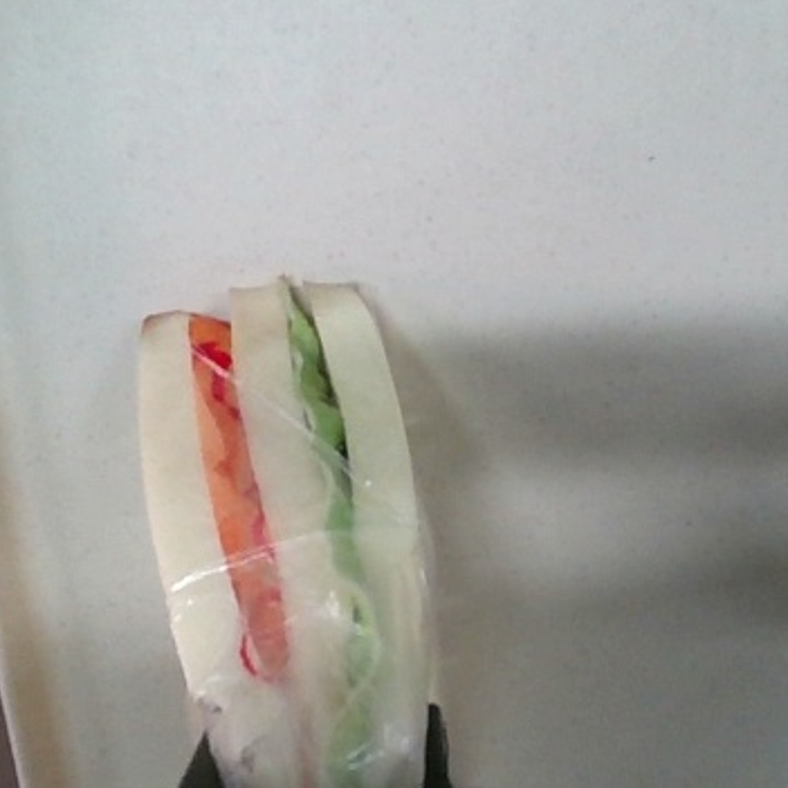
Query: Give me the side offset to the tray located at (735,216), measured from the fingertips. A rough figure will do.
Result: Right: 3 in.
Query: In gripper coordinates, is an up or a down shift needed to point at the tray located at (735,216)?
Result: Up.
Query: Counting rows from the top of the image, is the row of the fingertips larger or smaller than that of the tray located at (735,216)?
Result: Larger.
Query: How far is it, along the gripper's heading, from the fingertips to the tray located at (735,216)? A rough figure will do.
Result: Roughly 1 in.
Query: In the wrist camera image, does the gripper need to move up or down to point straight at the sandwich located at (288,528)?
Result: Up.
